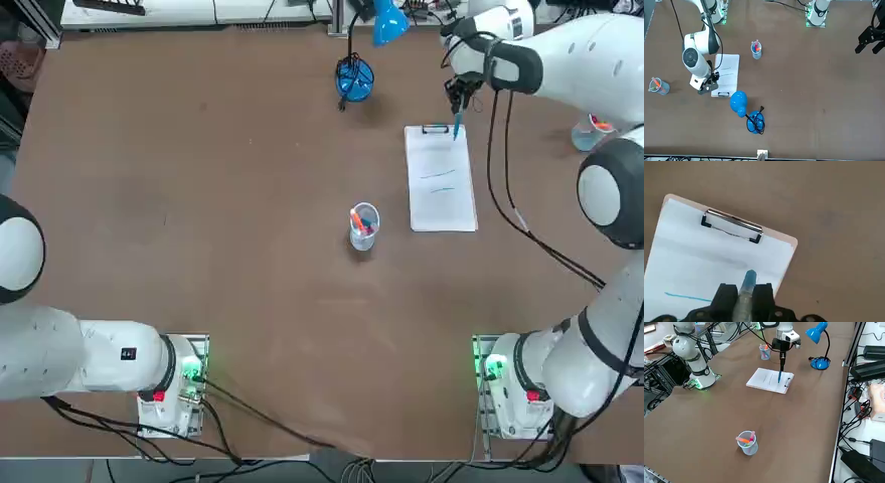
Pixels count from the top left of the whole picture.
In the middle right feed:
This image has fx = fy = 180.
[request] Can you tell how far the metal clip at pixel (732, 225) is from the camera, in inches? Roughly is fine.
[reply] Somewhere near 11 inches.
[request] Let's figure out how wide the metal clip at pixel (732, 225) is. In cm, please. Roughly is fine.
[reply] Looks like 3 centimeters.
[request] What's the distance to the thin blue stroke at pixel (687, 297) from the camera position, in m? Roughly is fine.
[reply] I'd say 0.31 meters.
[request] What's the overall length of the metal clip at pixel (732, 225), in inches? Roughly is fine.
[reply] It's 4 inches long.
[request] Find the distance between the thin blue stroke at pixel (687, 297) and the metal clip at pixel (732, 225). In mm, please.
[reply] It's about 146 millimeters.
